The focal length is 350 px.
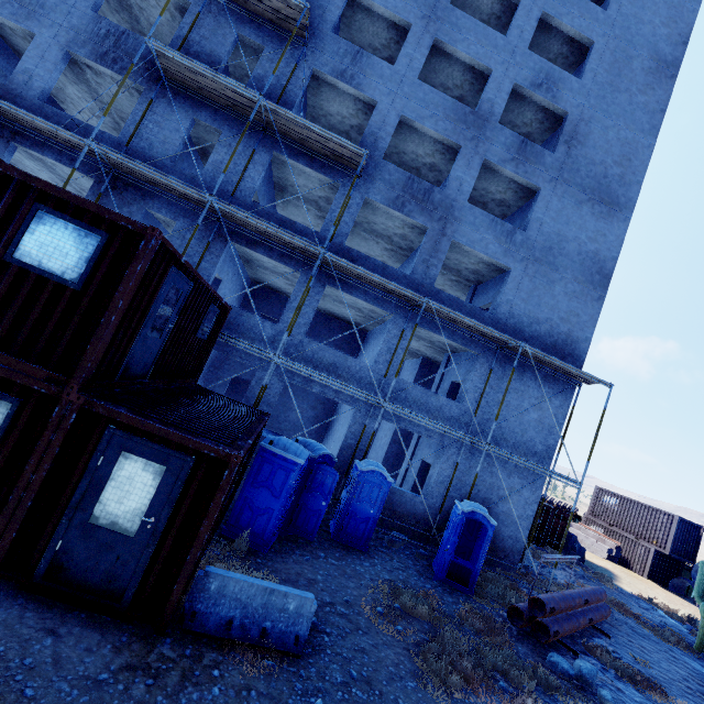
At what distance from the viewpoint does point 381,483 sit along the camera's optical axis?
10703 mm

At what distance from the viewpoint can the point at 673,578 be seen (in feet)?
76.7

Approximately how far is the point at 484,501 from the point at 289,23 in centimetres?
2016

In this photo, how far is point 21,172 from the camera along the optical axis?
16.5ft

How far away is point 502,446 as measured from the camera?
47.4 feet

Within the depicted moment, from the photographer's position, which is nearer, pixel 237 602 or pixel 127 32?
pixel 237 602

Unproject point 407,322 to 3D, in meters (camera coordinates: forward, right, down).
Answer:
(13.93, 2.20, -1.15)

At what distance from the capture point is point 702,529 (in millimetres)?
23609

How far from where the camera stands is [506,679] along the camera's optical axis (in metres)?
7.15

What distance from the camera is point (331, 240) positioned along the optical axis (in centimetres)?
1366

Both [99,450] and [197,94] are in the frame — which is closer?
[99,450]

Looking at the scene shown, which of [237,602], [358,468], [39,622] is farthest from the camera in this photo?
[358,468]

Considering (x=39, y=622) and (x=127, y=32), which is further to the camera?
(x=127, y=32)

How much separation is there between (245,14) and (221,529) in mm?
18205

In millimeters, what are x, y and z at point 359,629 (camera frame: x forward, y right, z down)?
(6777, 138, 5348)

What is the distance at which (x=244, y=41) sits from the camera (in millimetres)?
14148

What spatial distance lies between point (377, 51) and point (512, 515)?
2231 centimetres

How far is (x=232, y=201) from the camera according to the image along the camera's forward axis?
13.4m

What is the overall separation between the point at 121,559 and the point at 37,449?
1.90 metres

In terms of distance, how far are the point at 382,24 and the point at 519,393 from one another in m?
17.7

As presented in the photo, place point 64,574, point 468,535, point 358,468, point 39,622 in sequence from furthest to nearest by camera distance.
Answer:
point 468,535 → point 358,468 → point 64,574 → point 39,622

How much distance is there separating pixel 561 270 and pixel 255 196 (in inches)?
548

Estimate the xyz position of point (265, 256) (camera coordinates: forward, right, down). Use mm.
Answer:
(13453, -3300, -3637)
